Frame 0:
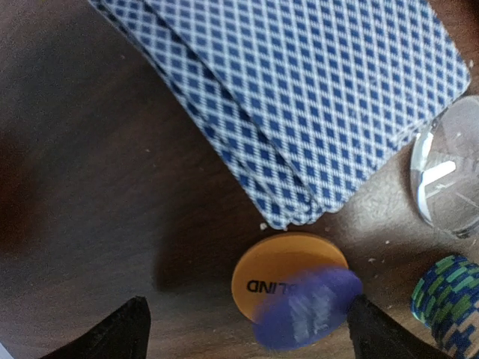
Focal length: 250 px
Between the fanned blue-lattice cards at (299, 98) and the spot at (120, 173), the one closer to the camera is the fanned blue-lattice cards at (299, 98).
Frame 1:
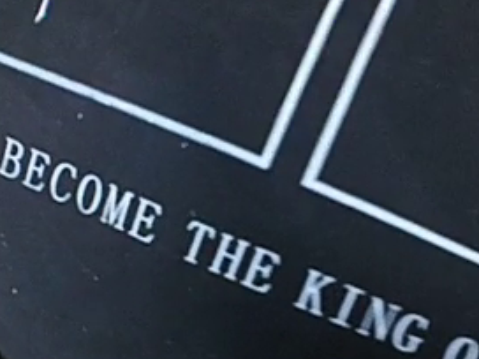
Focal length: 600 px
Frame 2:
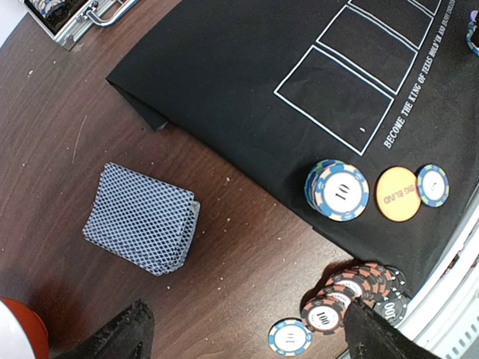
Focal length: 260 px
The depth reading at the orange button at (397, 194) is 20 centimetres.
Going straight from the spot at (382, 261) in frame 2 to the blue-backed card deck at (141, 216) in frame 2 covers 21 centimetres.
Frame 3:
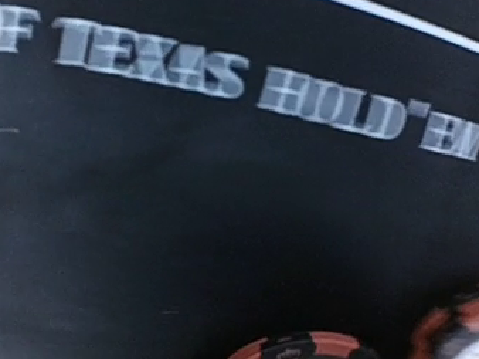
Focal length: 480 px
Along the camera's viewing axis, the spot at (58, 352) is 9 centimetres out.
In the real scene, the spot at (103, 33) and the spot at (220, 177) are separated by 3 centimetres, point to point.
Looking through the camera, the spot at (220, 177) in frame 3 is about 8 centimetres away.
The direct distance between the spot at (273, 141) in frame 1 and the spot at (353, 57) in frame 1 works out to 2 centimetres.
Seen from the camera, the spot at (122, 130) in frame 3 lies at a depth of 7 centimetres.
